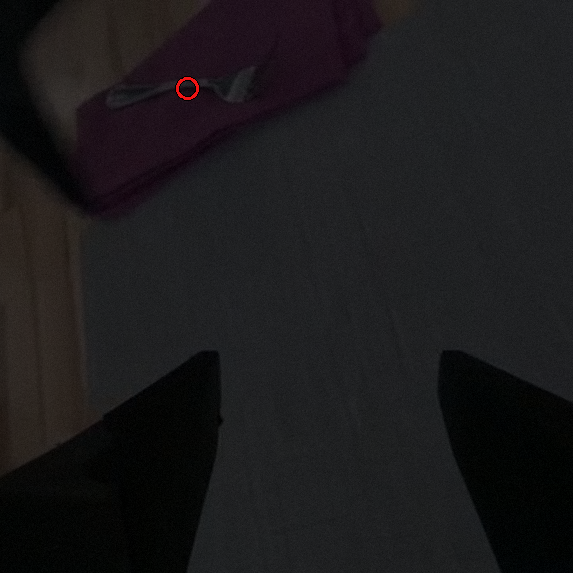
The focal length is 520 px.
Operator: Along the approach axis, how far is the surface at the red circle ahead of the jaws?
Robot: 0.295 meters
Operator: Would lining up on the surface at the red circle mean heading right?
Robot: No
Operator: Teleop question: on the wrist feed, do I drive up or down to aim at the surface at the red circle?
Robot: Up
